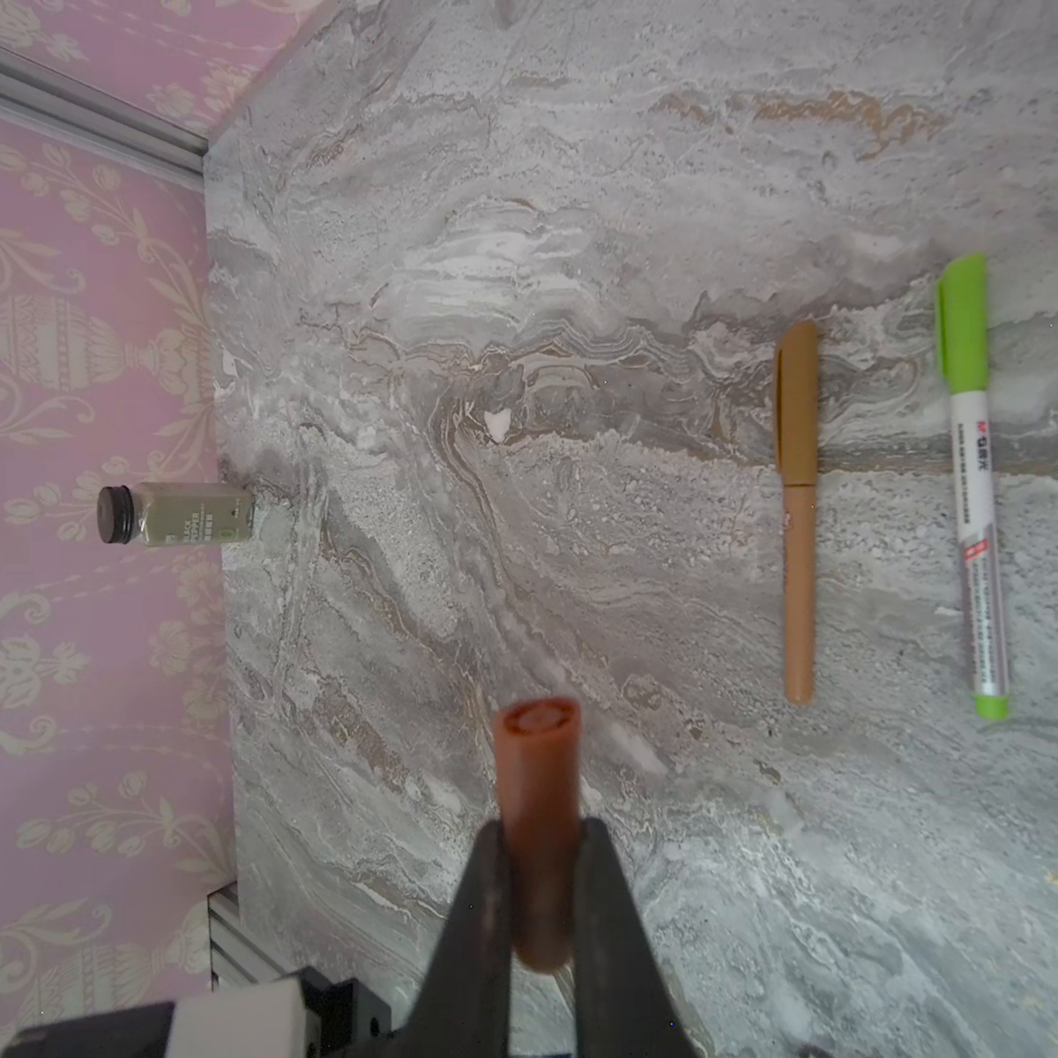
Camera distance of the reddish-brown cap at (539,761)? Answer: 0.081 m
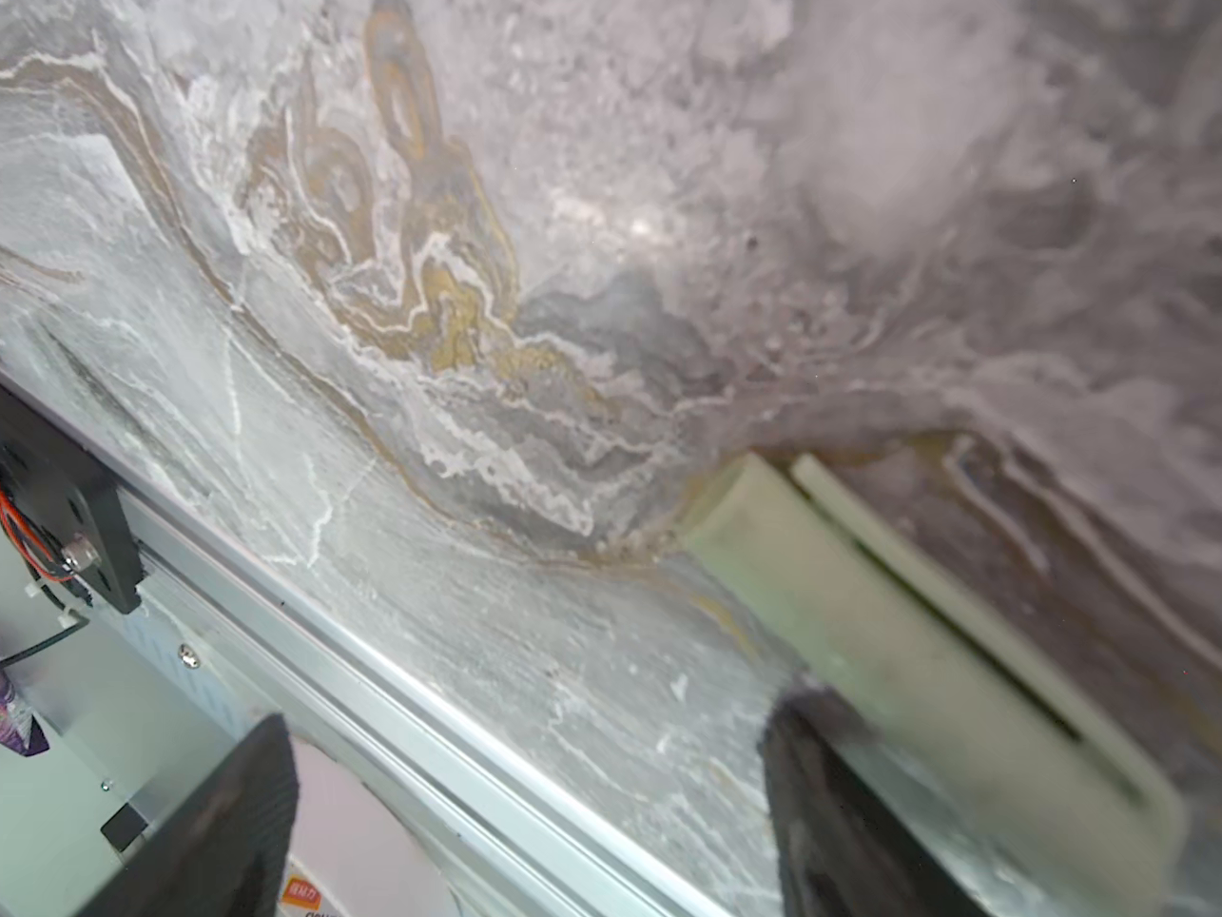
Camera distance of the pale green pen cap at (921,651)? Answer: 0.073 m
